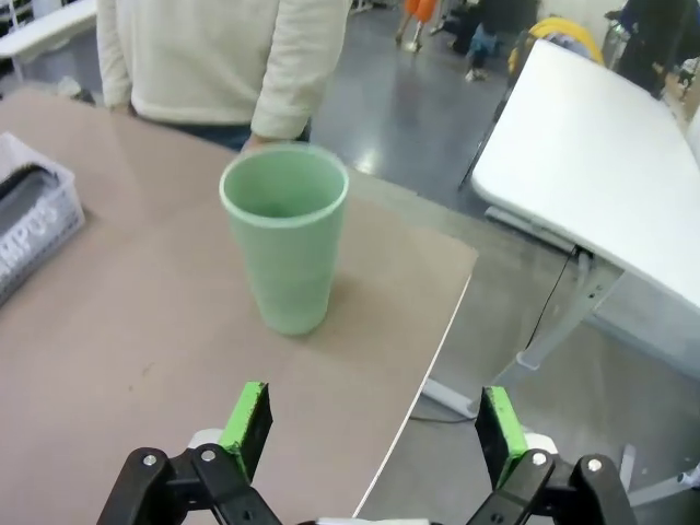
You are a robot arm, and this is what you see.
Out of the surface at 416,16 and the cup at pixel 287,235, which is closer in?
the cup at pixel 287,235
